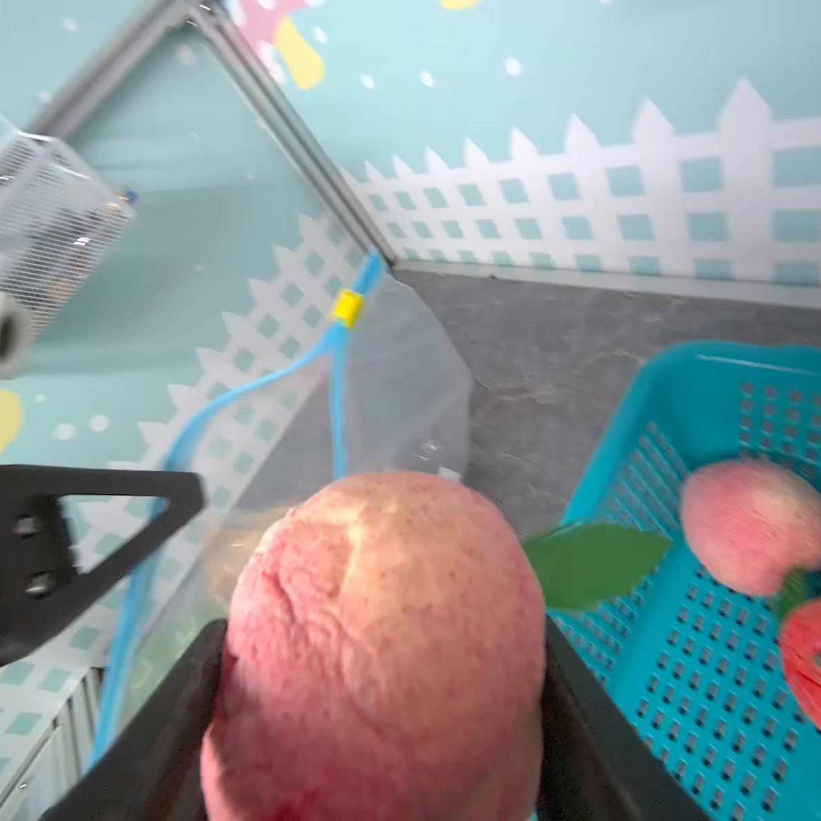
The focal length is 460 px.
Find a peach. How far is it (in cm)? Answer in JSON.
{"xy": [379, 711], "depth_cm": 6.6}
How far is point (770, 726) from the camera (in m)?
0.258
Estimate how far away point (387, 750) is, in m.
0.064
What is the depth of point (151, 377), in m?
0.621
